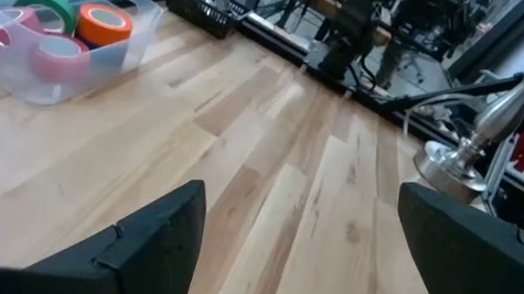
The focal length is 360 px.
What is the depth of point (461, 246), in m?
0.077
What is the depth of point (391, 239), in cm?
45.3
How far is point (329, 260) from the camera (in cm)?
37.5
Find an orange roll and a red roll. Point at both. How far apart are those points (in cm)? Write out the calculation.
Orange roll: pixel (104, 29), depth ≈ 42.2 cm
Red roll: pixel (60, 57), depth ≈ 33.3 cm
Gap across the image ≈ 5.5 cm
Depth gap = 42.2 − 33.3 = 8.9 cm
Straight-line distance = √(gap across the image² + depth gap²) = √(5.5² + 8.9²) = 10.5 cm
